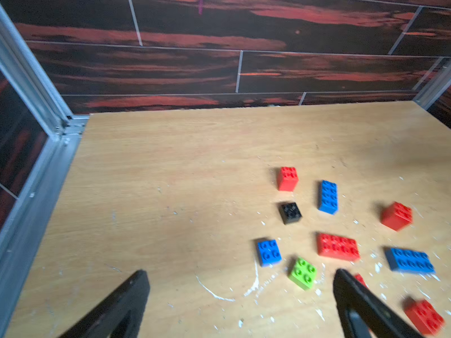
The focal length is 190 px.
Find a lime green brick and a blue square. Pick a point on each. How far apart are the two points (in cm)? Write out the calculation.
Lime green brick: pixel (302, 276), depth ≈ 29.1 cm
Blue square: pixel (268, 249), depth ≈ 31.0 cm
Difference across the image ≈ 5.8 cm
Depth difference = 31.0 − 29.1 = 1.9 cm
Total distance = √(difference across the image² + depth difference²) = √(5.8² + 1.9²) = 6.1 cm
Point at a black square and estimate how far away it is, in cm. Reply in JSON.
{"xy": [291, 214], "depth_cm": 35.1}
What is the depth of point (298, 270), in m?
0.295
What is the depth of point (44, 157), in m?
0.420
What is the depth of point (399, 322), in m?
0.062
